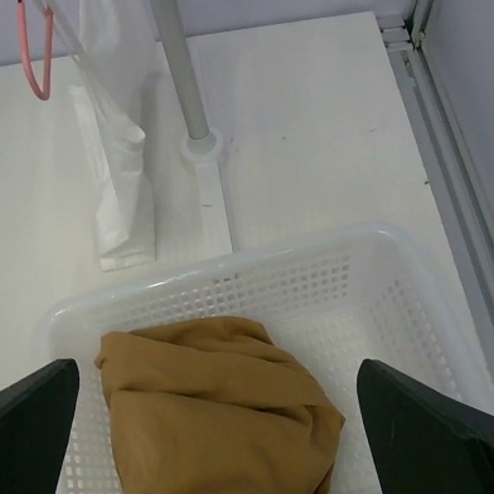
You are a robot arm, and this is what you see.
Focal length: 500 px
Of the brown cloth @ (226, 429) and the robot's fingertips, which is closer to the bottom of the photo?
the brown cloth @ (226, 429)
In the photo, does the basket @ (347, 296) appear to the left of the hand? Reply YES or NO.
NO
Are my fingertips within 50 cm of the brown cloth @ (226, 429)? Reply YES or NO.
YES
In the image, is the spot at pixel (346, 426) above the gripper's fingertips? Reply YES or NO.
NO
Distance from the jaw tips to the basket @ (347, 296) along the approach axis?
25.4 cm
